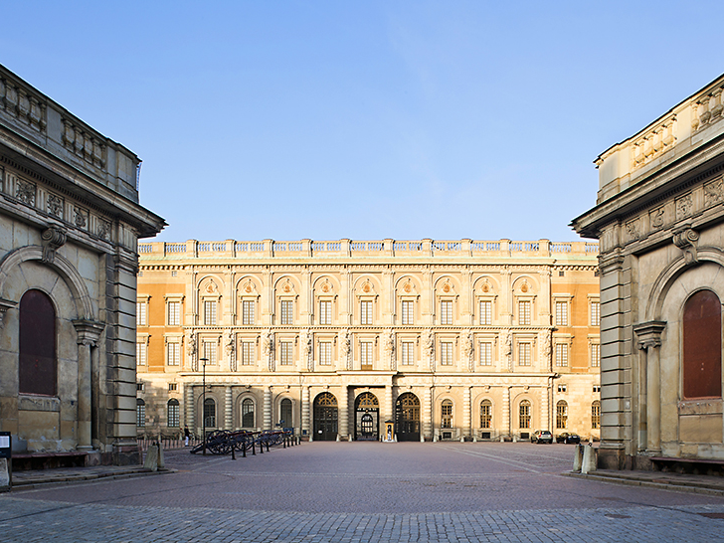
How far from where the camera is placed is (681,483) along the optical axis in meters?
18.7

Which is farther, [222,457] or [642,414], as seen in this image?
[222,457]

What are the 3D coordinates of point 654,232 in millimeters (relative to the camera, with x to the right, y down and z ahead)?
(8927, -1196, 23031)

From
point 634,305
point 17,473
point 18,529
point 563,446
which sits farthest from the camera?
point 563,446

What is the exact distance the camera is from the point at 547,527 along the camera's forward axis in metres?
12.5

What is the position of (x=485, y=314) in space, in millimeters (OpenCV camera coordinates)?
(11530, 4030, 70549)

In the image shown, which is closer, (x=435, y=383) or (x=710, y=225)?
(x=710, y=225)

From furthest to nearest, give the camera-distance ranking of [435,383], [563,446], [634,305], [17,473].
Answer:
[435,383]
[563,446]
[634,305]
[17,473]

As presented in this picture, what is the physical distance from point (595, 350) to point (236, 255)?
1371 inches

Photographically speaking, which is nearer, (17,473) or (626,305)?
(17,473)

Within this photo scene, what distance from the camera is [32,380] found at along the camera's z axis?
2218 cm

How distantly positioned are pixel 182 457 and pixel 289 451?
11.0 metres

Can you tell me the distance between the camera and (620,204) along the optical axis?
954 inches

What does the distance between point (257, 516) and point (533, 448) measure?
42791 mm

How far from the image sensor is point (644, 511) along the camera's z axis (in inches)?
564

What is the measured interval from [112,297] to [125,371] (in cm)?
256

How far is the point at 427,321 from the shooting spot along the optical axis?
70180 mm

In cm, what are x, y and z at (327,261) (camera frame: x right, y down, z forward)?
(-320, -97, 7086)

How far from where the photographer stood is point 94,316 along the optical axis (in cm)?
2524

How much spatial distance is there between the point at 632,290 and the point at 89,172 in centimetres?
1804

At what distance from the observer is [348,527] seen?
41.6 feet

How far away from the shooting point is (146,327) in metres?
71.8

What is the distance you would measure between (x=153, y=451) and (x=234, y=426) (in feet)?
152
